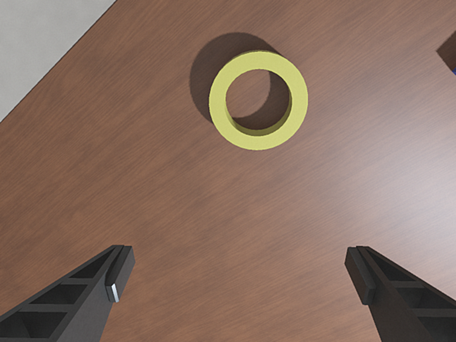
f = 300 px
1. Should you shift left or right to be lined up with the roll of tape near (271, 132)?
right
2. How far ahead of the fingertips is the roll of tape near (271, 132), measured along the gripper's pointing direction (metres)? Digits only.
0.267
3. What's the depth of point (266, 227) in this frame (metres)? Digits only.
0.435
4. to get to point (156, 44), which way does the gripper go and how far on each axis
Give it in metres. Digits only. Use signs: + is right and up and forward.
-0.092, 0.039, 0.292
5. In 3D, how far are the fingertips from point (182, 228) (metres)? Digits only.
0.371
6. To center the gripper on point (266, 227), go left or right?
right
